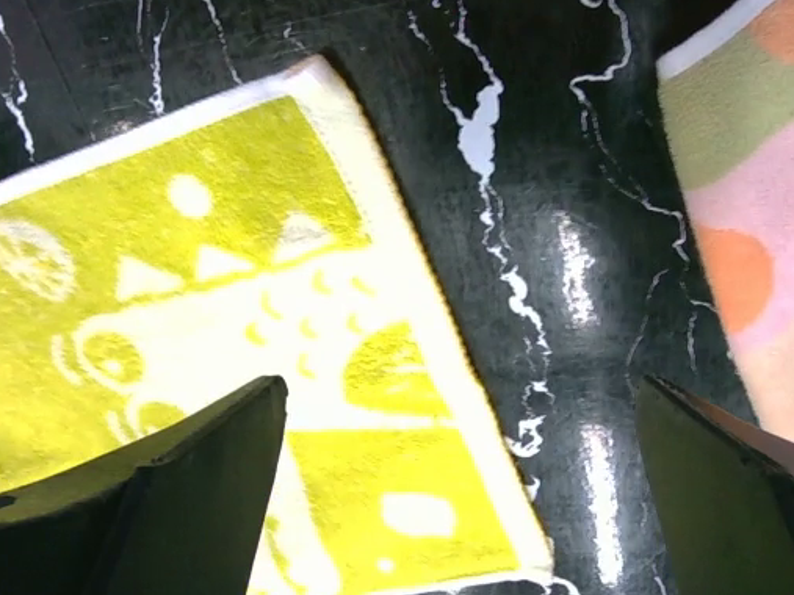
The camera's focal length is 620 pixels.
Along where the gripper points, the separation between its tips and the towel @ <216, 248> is 7 cm.
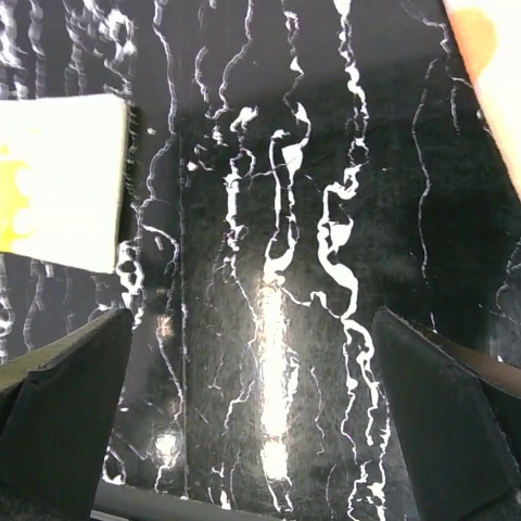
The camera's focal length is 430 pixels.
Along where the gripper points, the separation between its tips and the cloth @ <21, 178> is 22 cm.
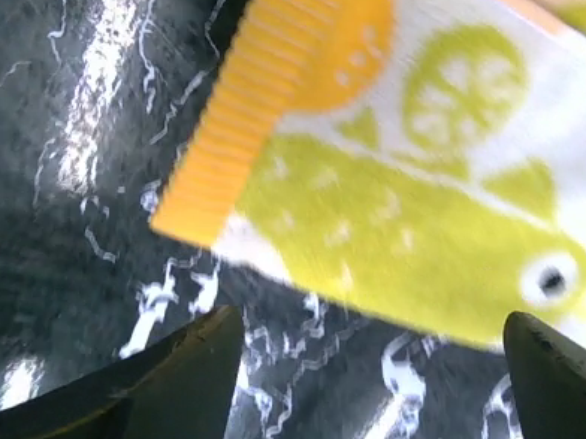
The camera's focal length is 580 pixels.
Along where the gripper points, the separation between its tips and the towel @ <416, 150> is 5 cm.
